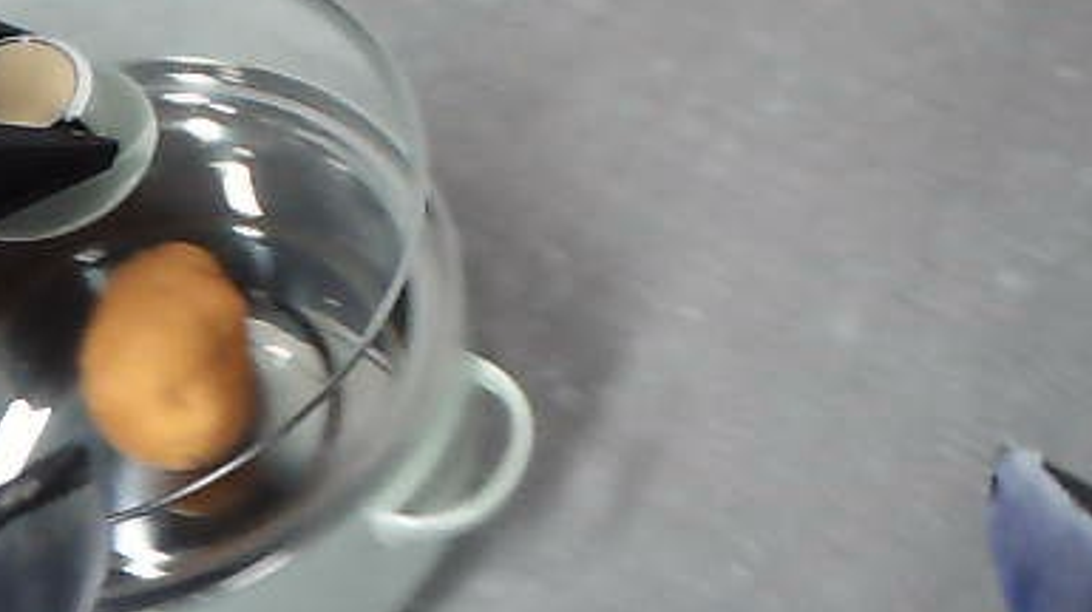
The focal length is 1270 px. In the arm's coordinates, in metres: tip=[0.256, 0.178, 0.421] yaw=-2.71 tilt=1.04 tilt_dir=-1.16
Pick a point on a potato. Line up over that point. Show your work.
Potato: at (171, 358)
Where the gripper would land: below the picture
Gap right in the picture ≈ -0.127 m
Gap up in the picture ≈ 0.198 m
Picture right, in the arm's axes = (cos(yaw), sin(yaw)) = (cos(-2.71), sin(-2.71)) = (-0.908, -0.418)
Picture up, in the arm's axes = (-sin(yaw), cos(yaw)) = (0.418, -0.908)
Move = gap right · picture right + gap up · picture up = -0.127 · (-0.908, -0.418) + 0.198 · (0.418, -0.908) = (0.198, -0.127) m
Target = tip + move = (0.256, 0.178) + (0.198, -0.127) = (0.454, 0.051) m
Distance to move = √(0.198² + (-0.127)²) = 0.235 m
Lined up before the move (within 0.02 m)? 0.235 ≥ 0.02, so no
